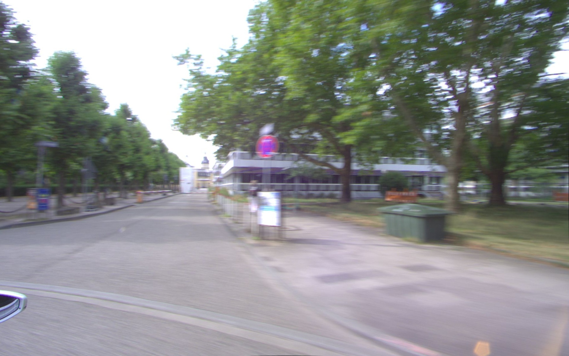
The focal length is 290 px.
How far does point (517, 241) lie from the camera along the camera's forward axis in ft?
24.2

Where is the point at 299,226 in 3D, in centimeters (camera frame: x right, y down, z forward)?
(52, 150, 1048)

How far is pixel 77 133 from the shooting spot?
19.0m

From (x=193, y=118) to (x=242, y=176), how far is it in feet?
78.5

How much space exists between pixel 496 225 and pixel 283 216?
309 inches

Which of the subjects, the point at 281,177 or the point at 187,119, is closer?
the point at 187,119

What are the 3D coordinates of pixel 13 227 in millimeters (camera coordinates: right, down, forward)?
(-9806, 1547, 10511)

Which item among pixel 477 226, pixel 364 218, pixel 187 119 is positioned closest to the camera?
pixel 477 226

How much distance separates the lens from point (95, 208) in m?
17.0

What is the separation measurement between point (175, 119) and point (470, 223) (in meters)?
15.0

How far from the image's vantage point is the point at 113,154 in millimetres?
25230

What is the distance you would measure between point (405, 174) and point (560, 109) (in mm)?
22804

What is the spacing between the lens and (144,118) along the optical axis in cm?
3985

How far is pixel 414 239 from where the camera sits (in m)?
7.37

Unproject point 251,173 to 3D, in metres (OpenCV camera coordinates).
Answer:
(-4.17, -1.14, 36.28)

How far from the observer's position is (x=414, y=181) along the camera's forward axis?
42385mm

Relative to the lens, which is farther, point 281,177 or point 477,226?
point 281,177

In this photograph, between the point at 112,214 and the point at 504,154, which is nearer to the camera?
the point at 112,214

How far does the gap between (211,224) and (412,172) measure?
36.2 m

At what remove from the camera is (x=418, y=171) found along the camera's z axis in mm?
41576

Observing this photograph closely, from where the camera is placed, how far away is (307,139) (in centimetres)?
2492

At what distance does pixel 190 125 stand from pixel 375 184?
92.5 ft

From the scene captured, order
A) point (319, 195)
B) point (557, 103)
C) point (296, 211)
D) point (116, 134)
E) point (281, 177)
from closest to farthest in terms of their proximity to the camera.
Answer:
1. point (296, 211)
2. point (557, 103)
3. point (116, 134)
4. point (319, 195)
5. point (281, 177)
